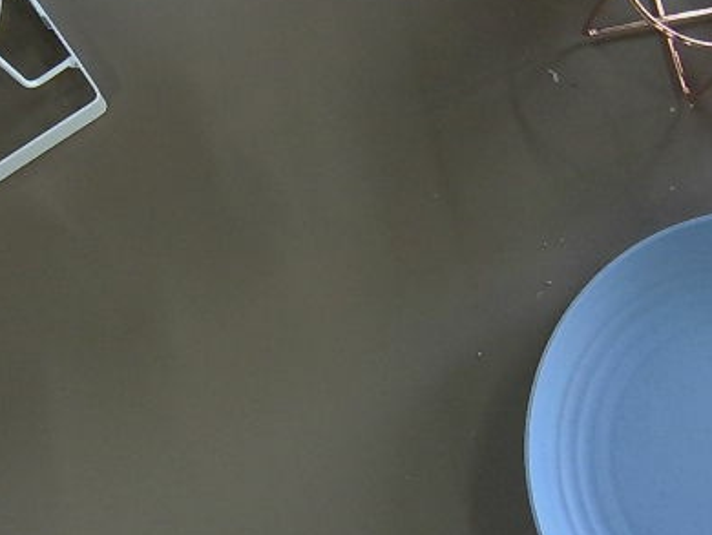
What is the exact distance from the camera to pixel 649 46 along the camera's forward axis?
0.444 meters

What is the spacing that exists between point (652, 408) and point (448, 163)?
151 mm

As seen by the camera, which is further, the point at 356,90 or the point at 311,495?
the point at 356,90

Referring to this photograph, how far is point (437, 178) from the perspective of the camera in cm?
42.5

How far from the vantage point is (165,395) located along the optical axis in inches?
15.66

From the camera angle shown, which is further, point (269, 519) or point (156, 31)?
point (156, 31)

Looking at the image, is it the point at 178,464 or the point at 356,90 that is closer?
the point at 178,464

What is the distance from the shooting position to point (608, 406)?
15.70 inches

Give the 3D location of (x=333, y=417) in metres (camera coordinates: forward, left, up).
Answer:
(0.399, 0.011, -0.071)

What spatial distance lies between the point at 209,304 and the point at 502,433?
0.502ft

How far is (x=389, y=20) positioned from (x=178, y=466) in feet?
0.810

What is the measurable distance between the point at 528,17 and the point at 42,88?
250mm

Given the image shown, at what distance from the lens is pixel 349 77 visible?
1.423ft

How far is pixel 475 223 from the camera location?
421mm

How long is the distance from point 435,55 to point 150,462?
24.6cm

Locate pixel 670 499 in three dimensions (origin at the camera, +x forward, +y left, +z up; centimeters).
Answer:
(39.5, -14.4, -10.7)

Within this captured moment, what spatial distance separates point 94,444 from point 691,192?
31.5cm

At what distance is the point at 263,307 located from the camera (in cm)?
40.8

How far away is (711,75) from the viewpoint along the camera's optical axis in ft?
1.450

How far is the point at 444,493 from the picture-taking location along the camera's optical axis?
394mm

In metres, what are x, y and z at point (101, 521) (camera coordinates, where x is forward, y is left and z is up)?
(0.385, 0.119, -0.118)
